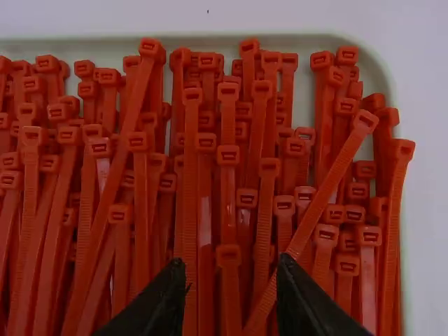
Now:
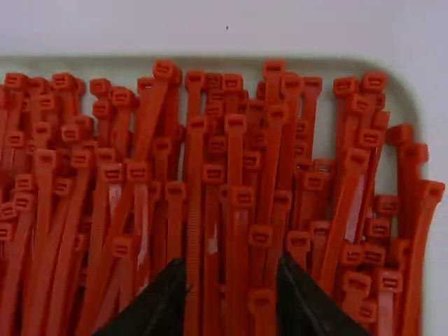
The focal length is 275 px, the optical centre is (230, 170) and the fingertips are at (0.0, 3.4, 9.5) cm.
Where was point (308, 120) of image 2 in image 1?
[286, 93]
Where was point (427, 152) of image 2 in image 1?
[398, 116]
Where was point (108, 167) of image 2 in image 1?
[95, 141]
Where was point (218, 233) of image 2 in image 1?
[210, 200]
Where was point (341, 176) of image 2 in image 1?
[321, 142]
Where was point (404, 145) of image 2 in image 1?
[377, 111]
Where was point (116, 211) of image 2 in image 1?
[105, 185]
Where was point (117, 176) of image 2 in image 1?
[105, 149]
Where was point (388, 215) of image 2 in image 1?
[366, 178]
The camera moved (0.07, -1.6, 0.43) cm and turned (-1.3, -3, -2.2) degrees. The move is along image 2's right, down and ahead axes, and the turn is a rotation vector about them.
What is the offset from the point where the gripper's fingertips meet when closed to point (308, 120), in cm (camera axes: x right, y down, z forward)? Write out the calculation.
Same point in image 1: (286, 93)
Lens distortion: small
Without the rotation = (286, 93) rotated by (1.3, 3, 2.2) degrees = (305, 88)
Shift in y = 88 − 120 = -32 px
Pixels from centre = 88 − 170 = -82 px
Depth = (focal length × move down − pixels from centre × move ahead) / shift = (275 × (-1.6) − (-82) × 0.43) / (-32) = (-440 − (-35.26)) / (-32) = -404.74 / (-32) = 12.6 cm
Right of the camera = (x − centre x) × depth / focal length = (308 − 230) × 12.6 / 275 = 3.6 cm
Down from the camera = (y − centre y) × depth / focal length = (120 − 170) × 12.6 / 275 = -2.3 cm
From the fingertips = (right, down, depth) − fingertips = (3.6, -2.3, 12.6) − (0.0, 3.4, 9.5) = (3.6, -5.7, 3.1) cm
Would the fingertips close on that exact spot? no
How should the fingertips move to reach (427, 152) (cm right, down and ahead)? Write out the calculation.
Same point in image 1: (398, 116)
Lens distortion: small
Without the rotation = (398, 116) rotated by (1.3, 3, 2.2) degrees = (421, 115)
Shift in y = 115 − 152 = -37 px
Pixels from centre = 115 − 170 = -55 px
Depth = (focal length × move down − pixels from centre × move ahead) / shift = (275 × (-1.6) − (-55) × 0.43) / (-37) = (-440 − (-23.65)) / (-37) = -416.35 / (-37) = 11.3 cm
Right of the camera ≈ 8.3 cm
Down from the camera ≈ -0.7 cm
From the fingertips = (right, down, depth) − fingertips = (8.3, -0.7, 11.3) − (0.0, 3.4, 9.5) = (8.3, -4.1, 1.8) cm
Would the fingertips close on that exact spot? no
